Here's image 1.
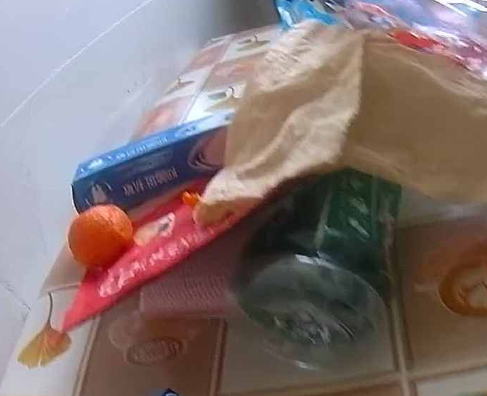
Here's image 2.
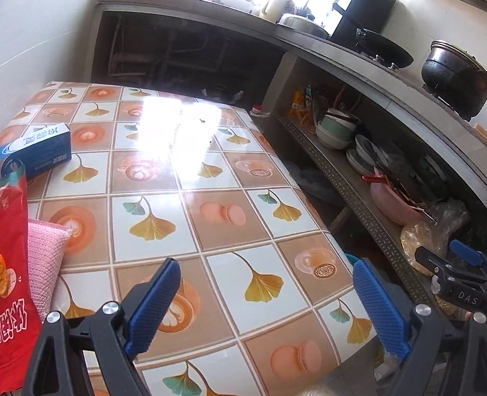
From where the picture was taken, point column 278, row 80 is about 1.036 metres away.
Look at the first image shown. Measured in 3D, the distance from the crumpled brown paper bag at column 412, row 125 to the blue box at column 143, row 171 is 0.195 metres.
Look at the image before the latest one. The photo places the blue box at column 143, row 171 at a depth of 0.314 metres.
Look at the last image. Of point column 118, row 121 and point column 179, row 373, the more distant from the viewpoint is point column 118, row 121.
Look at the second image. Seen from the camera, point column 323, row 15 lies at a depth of 1.036 metres.
